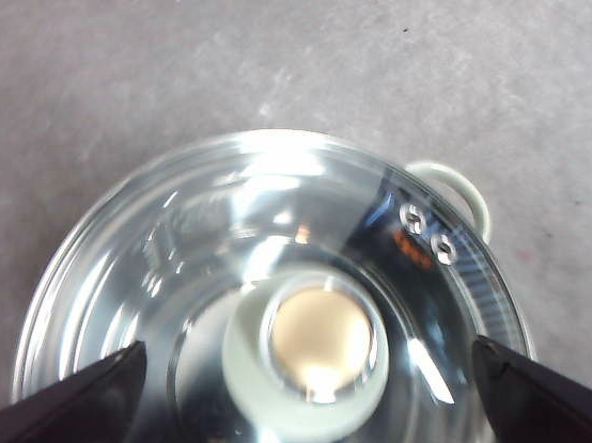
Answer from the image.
Q1. Estimate the straight-line distance from the gripper tips to the lid @ (306,293). Reply in plain English.
A1. 6.9 centimetres away.

